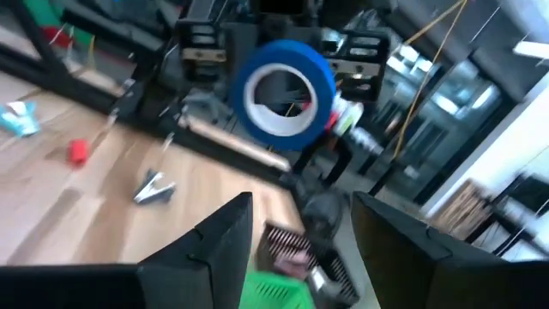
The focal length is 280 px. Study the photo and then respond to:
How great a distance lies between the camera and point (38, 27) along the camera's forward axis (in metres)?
0.450

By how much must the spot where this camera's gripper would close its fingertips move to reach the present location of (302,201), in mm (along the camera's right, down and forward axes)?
(41, 90, 554)

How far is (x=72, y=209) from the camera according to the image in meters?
0.326

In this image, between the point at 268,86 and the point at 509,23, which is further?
the point at 509,23

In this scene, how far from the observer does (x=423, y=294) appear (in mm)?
63

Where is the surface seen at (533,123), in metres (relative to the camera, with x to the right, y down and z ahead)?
(3.318, -0.424, 3.631)

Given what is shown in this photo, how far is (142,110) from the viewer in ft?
1.806

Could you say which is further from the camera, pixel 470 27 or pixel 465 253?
pixel 470 27

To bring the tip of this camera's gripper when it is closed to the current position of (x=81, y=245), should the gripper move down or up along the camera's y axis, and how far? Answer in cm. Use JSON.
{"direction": "down", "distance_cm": 7.8}

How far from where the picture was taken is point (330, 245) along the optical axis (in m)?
0.497

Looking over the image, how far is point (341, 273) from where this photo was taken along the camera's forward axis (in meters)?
0.451

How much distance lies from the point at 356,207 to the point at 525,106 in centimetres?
500.5

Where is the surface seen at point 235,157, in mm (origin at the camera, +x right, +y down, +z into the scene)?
(-110, 5, 677)

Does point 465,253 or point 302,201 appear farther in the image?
point 302,201

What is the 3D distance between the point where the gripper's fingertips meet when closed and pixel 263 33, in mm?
148

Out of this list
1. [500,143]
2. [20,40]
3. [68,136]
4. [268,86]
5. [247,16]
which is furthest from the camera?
[500,143]

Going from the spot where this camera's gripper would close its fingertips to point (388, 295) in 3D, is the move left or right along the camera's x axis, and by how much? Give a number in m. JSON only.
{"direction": "right", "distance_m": 0.020}

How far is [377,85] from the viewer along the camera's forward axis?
22.8 centimetres

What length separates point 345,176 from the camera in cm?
355.0

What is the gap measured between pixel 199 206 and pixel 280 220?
179 mm

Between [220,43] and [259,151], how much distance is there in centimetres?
56.1

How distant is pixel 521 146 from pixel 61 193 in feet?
15.693

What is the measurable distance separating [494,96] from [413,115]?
1191 mm

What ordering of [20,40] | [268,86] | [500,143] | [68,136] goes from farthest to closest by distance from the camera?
[500,143] → [20,40] → [68,136] → [268,86]

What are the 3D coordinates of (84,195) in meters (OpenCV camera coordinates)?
(-0.251, 0.051, 0.352)

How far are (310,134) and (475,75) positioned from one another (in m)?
4.449

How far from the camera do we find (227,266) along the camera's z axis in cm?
7.2
